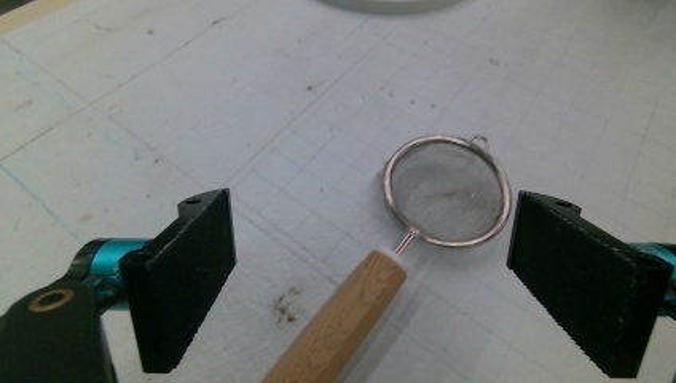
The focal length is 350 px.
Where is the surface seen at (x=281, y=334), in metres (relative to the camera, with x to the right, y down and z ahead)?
(-0.027, 0.068, 0.164)

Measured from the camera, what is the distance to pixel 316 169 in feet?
0.71

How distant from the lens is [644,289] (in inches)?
2.45

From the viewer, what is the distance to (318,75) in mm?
263

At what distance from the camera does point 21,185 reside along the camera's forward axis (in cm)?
20.7

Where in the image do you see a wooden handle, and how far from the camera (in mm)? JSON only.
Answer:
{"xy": [343, 318], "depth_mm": 150}

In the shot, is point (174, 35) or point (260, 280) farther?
point (174, 35)

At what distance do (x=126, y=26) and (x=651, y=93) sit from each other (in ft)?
1.39

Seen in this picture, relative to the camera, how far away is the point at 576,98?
0.831 ft

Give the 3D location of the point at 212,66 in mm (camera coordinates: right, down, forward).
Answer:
(-97, -97, 268)

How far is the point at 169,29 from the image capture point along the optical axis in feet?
0.96

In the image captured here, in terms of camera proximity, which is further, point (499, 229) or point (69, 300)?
point (499, 229)

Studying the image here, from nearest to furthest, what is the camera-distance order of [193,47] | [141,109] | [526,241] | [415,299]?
[526,241] < [415,299] < [141,109] < [193,47]

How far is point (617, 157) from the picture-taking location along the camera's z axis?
224 millimetres

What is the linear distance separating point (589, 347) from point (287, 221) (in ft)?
0.49

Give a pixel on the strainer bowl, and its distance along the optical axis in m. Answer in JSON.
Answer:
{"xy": [447, 192], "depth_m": 0.208}

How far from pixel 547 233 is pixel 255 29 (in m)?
0.28

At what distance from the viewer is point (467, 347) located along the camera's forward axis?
162mm

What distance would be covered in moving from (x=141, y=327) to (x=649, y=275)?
0.10 meters
